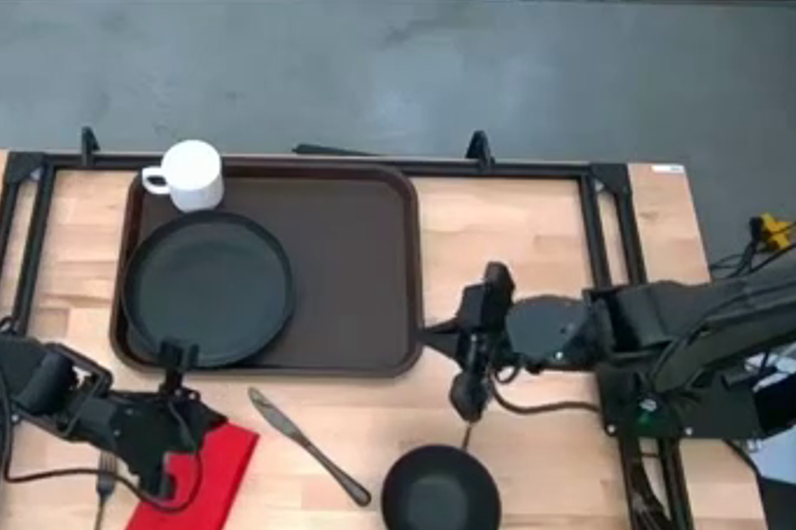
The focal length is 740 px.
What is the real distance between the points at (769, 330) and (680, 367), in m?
0.105
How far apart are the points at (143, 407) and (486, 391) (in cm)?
36.2
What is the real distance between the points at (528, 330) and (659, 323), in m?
0.128
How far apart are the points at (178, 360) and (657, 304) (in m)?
0.499
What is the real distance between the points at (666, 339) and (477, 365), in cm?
19.2
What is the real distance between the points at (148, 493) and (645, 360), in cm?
54.4
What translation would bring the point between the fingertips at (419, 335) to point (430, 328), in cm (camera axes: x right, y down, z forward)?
1.1, -0.9, -1.5
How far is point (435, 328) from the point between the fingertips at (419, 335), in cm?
2.7
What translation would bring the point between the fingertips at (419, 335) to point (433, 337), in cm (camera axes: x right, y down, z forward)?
1.2, 0.1, -2.6
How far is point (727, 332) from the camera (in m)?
0.857
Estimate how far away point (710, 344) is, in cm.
87.3
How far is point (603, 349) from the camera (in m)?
0.711
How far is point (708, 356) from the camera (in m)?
0.874
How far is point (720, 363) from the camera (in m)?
0.864
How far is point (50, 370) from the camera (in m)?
0.732
